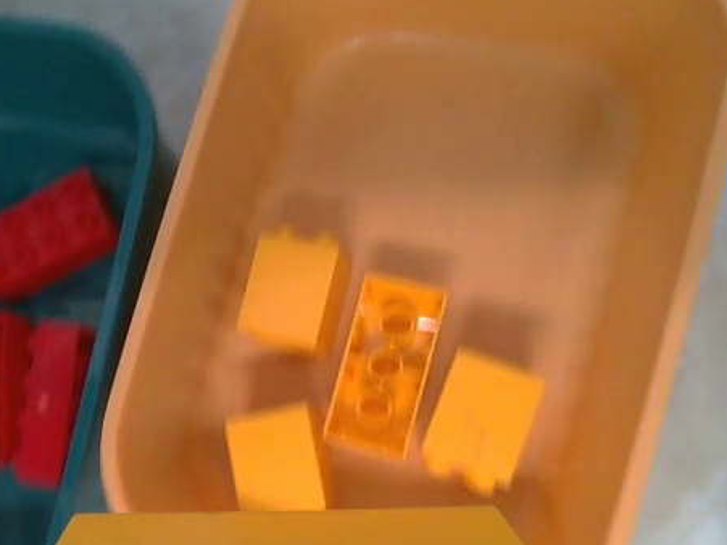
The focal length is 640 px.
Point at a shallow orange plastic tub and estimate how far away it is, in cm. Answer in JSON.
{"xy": [506, 137], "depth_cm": 25.8}
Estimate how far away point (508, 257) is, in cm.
25.3
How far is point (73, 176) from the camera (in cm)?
27.6
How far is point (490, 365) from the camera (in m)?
0.219
